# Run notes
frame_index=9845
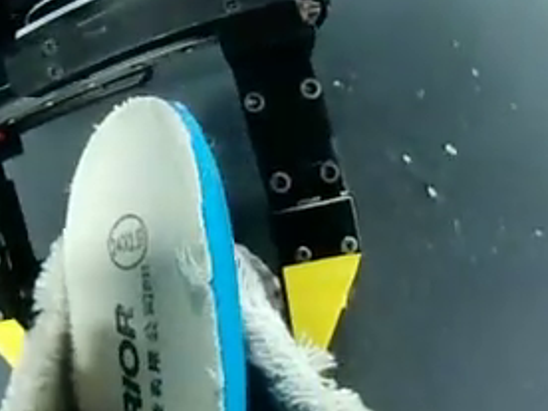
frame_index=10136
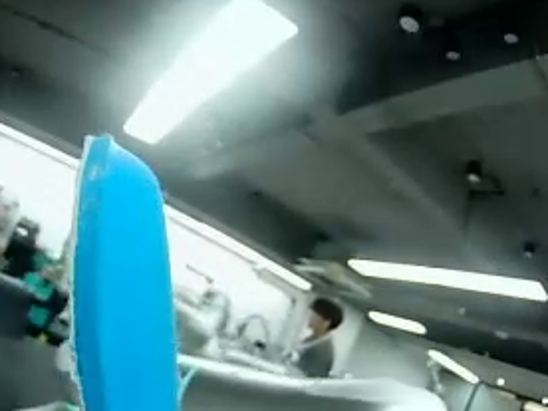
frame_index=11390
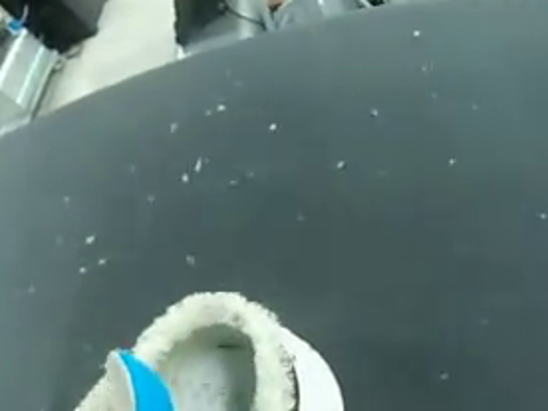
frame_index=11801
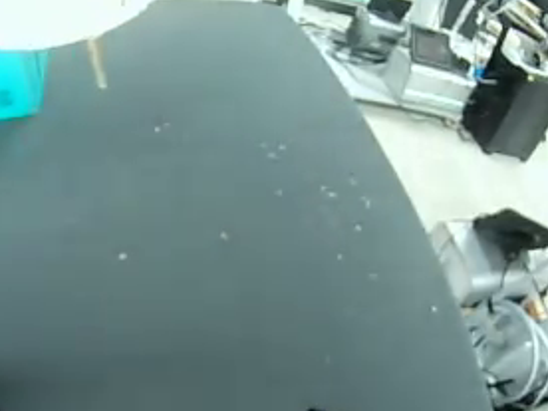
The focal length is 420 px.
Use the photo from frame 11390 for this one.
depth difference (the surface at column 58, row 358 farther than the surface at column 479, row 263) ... 39 mm
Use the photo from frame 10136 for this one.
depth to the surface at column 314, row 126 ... 3219 mm
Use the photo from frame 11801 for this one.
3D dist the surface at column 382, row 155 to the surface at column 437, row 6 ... 2282 mm
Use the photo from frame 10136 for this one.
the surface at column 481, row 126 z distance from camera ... 2913 mm
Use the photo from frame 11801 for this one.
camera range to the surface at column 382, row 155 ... 502 mm
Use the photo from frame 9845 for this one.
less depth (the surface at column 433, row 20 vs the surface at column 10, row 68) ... the surface at column 10, row 68
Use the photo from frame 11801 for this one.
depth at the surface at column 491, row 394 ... 954 mm
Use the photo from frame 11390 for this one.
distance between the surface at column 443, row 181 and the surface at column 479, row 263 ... 39 mm
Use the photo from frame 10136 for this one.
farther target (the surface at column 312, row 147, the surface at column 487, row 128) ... the surface at column 312, row 147
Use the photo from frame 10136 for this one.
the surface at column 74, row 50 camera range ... 3776 mm
